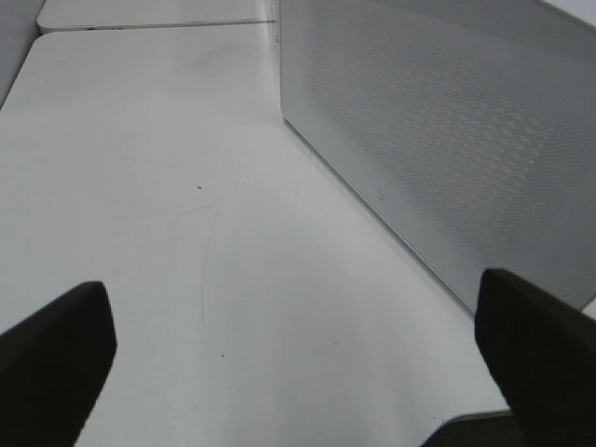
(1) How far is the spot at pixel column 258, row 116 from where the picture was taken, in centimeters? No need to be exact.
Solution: approximately 56 cm
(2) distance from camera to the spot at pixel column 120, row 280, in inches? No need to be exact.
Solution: approximately 16 in
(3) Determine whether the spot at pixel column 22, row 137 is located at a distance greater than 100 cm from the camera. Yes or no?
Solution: no
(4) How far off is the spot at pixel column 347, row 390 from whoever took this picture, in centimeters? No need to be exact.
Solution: approximately 35 cm
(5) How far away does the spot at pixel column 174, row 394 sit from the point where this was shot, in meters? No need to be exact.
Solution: approximately 0.34 m
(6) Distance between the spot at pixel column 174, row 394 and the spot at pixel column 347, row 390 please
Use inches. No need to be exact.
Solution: approximately 5 in
